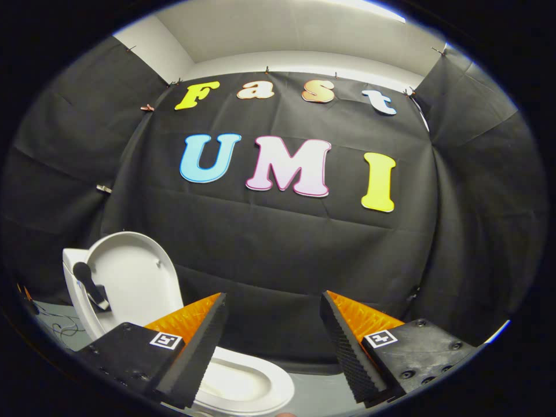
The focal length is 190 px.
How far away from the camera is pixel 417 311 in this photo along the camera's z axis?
57.0cm

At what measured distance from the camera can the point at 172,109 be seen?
1082mm

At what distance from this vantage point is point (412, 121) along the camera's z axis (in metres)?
0.797

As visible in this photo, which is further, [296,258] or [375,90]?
[375,90]

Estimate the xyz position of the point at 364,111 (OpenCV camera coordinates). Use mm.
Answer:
(478, -627, 852)

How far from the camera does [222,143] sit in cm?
91.7

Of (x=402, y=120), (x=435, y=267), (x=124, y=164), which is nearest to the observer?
(x=435, y=267)

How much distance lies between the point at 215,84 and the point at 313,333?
1.855m

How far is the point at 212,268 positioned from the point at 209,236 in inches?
6.46

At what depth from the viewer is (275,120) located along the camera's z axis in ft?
2.977

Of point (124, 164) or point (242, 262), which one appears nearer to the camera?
point (242, 262)

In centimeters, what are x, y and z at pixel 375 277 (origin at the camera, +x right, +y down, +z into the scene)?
(40.0, 32.2, 66.0)

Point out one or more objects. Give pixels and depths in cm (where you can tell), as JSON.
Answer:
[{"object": "white oval plastic toilet lid", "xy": [132, 272]}, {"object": "black cloth wall", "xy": [271, 254], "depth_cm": 74.2}]

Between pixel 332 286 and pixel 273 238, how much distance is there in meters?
0.329

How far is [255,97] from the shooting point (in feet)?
3.226

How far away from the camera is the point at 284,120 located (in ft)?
2.957

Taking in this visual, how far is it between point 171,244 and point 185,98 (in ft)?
3.974

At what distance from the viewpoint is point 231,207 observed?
0.818m
